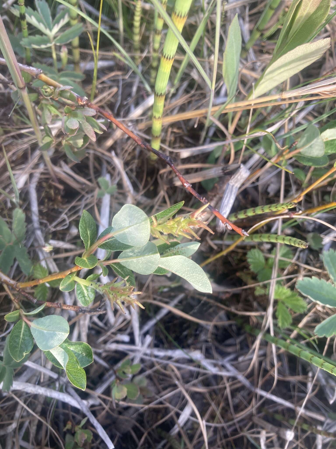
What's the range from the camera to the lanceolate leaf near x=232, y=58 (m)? Depth: 0.158 m.
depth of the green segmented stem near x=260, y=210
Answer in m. The camera is 0.161 m from the green segmented stem near x=260, y=210.
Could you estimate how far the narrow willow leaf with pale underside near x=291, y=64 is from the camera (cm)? About 15.0 cm from the camera.
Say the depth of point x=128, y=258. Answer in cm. 12.2 cm, roughly.
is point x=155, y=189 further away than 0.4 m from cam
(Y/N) N
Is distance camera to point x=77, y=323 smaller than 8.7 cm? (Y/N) N
